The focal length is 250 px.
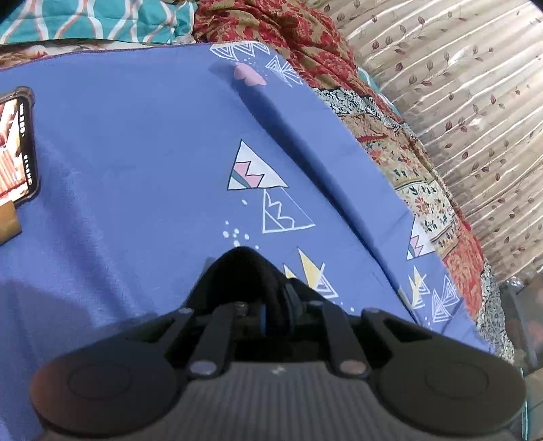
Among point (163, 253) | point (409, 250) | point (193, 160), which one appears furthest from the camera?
point (409, 250)

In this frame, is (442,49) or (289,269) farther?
(442,49)

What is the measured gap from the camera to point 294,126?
377mm

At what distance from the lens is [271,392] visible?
0.165 ft

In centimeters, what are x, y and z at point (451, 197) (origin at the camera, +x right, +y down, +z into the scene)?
(63.3, -13.1, 76.5)

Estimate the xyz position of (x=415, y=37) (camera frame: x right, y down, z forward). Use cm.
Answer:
(62.0, -87.9, 75.3)

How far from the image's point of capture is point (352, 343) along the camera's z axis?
6.9cm

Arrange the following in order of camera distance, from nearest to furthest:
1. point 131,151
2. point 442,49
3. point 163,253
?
point 163,253 < point 131,151 < point 442,49

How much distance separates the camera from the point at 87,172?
14.0cm

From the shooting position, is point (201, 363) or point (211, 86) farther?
point (211, 86)

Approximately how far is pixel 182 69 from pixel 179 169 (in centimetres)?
21.5

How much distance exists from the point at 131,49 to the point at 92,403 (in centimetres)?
41.5

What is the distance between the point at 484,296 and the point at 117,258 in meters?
0.983

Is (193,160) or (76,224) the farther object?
(193,160)

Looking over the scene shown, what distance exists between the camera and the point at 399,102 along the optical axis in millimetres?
941

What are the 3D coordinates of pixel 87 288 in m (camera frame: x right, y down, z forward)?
(-0.105, 0.030, 0.108)

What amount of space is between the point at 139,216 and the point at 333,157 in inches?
12.65

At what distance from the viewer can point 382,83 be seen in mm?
930

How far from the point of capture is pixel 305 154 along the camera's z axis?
0.376 metres

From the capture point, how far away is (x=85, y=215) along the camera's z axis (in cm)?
12.6

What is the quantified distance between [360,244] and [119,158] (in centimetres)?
33.4

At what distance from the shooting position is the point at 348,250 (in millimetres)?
339

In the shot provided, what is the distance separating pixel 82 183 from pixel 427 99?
1.228 metres
